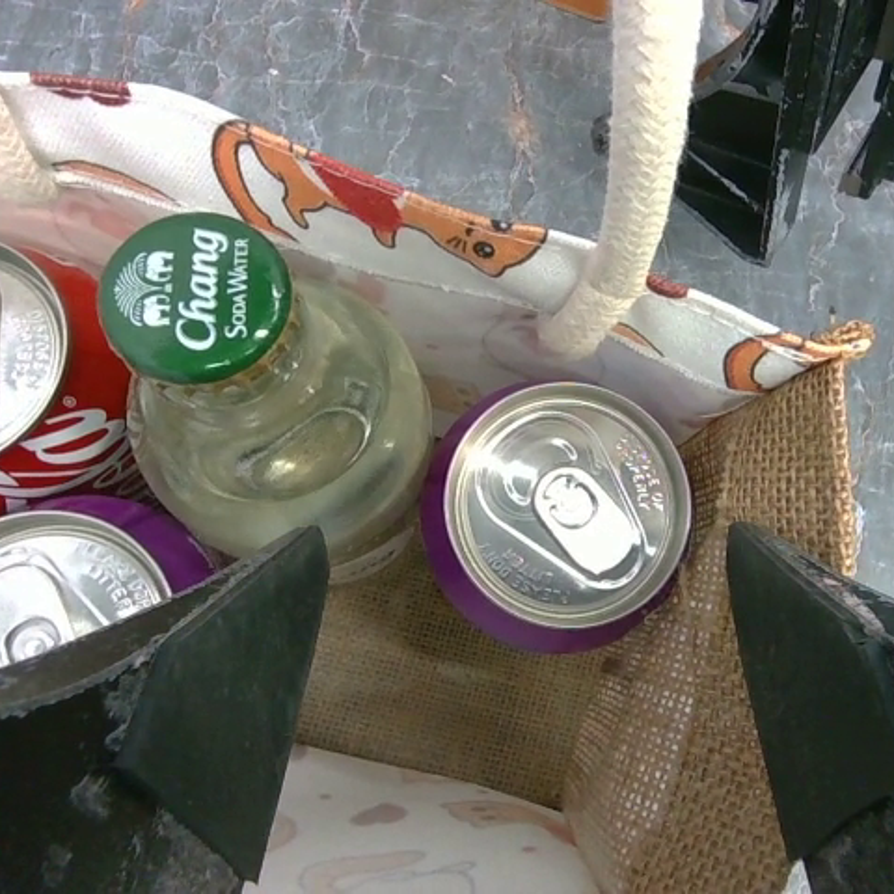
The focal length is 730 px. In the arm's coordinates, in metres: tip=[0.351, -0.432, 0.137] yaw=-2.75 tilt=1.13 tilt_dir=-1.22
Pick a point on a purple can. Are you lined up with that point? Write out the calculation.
Purple can: pixel (565, 513)
Where the gripper would land if lowered straight down: (520, 543)
Offset right in the image ≈ 0.009 m
Offset up in the image ≈ 0.007 m
Image right, in the arm's axes = (cos(yaw), sin(yaw)) = (cos(-2.75), sin(-2.75)) = (-0.924, -0.382)
Image up, in the arm's axes = (-sin(yaw), cos(yaw)) = (0.382, -0.924)
Move = offset right * image right + offset up * image up = 0.009 * (-0.924, -0.382) + 0.007 * (0.382, -0.924) = (-0.006, -0.010) m
Goal = tip + move = (0.351, -0.432) + (-0.006, -0.010) = (0.345, -0.442) m
Length of the move = sqrt((-0.006)^2 + (-0.010)^2) = 0.012 m
Lined up (within 0.02 m)? 0.012 < 0.02, so yes
